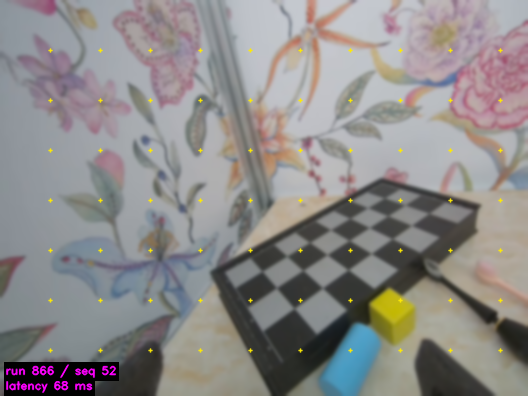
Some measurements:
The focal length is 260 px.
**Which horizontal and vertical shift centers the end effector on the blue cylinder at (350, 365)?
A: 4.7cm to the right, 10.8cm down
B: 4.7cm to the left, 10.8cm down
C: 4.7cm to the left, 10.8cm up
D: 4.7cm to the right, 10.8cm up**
A

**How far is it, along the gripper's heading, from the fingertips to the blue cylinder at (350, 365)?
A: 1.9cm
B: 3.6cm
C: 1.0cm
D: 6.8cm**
D

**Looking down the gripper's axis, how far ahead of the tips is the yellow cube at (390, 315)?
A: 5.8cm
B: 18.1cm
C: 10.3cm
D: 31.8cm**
C

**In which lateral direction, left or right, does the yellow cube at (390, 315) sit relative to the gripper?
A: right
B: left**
A

